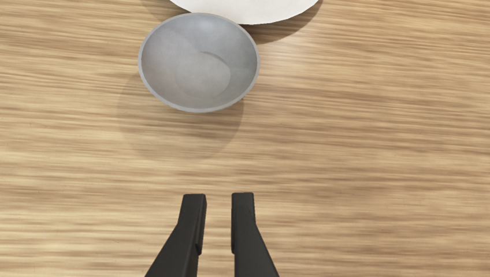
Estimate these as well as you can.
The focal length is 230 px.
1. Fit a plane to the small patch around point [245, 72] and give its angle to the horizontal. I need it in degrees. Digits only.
42
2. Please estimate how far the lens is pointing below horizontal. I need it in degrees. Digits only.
69
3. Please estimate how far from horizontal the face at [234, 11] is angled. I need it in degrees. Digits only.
14
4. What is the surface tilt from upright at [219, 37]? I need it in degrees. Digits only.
50
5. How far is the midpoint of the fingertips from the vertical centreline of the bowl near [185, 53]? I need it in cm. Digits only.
14.9
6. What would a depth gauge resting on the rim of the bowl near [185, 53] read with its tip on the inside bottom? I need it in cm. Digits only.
2.7
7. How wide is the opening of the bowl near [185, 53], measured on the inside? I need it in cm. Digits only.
11.6
